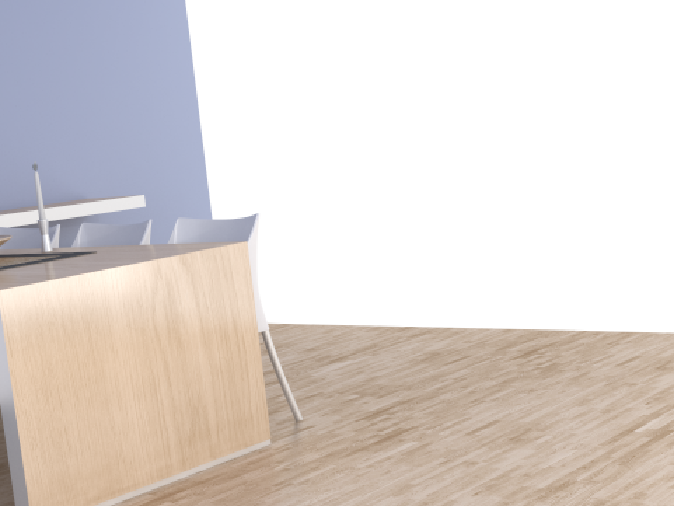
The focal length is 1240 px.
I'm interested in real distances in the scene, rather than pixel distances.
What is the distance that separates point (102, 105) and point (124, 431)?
10.7ft

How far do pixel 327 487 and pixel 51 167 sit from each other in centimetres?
333

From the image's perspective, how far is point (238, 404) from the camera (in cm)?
424

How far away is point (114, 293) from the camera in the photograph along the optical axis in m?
3.85

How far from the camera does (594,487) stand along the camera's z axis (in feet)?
11.3

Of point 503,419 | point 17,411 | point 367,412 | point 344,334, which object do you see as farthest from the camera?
point 344,334

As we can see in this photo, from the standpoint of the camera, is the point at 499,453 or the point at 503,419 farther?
the point at 503,419

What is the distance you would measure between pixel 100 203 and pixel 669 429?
10.7 ft

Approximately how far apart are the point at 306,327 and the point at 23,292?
3.39 metres

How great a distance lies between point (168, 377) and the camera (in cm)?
401

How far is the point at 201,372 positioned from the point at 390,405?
922mm

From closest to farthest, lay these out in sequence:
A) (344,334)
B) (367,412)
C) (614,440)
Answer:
(614,440)
(367,412)
(344,334)

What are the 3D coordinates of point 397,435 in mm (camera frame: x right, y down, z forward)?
(209, 631, 4281)

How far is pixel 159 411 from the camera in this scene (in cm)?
398

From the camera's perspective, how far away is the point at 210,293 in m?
4.16

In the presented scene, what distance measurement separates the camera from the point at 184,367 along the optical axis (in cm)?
406

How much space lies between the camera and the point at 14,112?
637 cm

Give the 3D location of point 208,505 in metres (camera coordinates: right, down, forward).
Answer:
(-0.38, 0.75, 3.71)

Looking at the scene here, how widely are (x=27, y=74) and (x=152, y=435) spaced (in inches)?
120

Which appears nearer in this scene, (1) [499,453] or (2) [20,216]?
(1) [499,453]

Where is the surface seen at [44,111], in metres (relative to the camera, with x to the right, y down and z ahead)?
(-1.51, -0.73, 6.50)

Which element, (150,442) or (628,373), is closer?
(150,442)

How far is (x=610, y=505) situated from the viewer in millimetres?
3271
